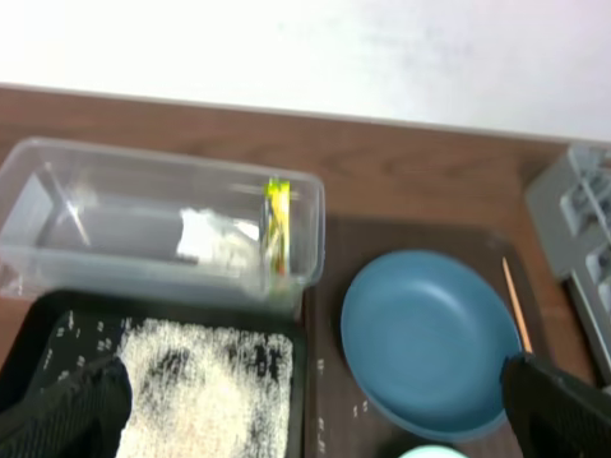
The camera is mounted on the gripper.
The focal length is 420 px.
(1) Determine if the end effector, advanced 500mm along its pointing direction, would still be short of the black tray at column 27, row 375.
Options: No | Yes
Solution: No
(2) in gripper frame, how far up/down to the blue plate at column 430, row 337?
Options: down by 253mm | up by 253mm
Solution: down by 253mm
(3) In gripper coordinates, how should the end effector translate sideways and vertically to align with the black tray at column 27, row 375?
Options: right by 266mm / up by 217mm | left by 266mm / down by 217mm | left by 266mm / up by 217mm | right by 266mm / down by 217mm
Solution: left by 266mm / down by 217mm
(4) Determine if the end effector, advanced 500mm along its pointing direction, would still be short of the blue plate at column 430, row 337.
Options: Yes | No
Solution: No
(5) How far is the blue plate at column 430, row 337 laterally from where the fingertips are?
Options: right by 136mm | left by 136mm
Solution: right by 136mm
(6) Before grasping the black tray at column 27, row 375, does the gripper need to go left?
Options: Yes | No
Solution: Yes
